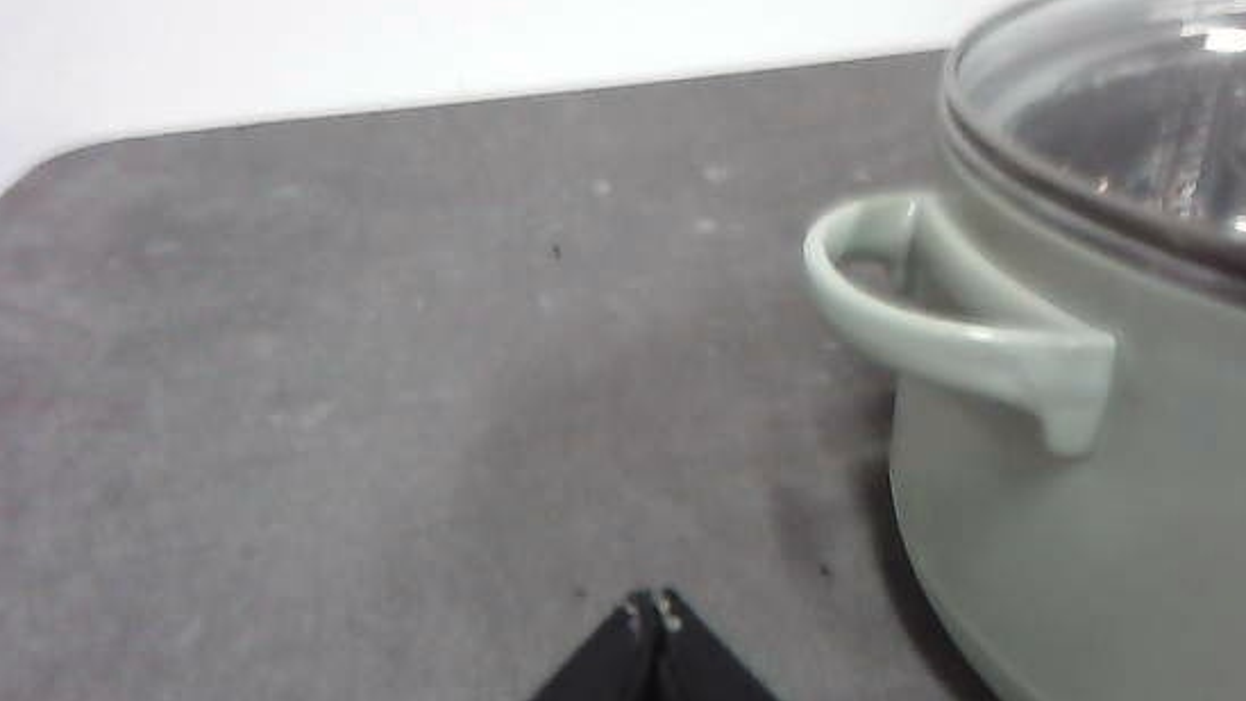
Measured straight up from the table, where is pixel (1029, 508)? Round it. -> Its height is 0.08m.
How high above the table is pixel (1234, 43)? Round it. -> Its height is 0.13m.
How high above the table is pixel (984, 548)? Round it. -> Its height is 0.06m.
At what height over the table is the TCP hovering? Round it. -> The tips are 0.12m up.
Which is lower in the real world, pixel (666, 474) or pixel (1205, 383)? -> It's pixel (666, 474).
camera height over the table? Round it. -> The camera is at 0.21m.
